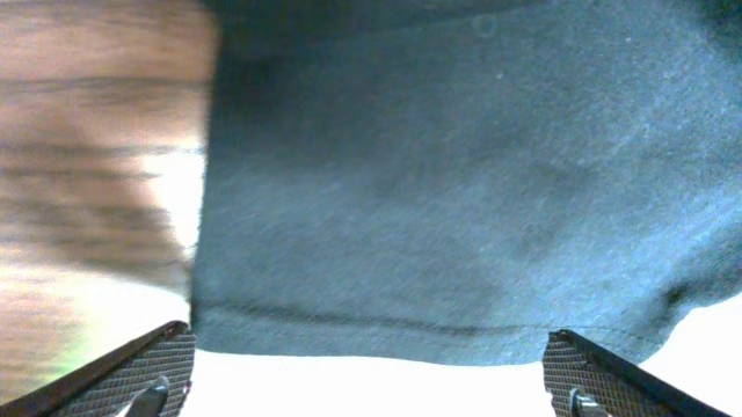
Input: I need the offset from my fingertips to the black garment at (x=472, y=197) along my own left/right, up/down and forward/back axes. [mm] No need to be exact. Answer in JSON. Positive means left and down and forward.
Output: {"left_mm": -27, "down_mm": -32, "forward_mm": 19}
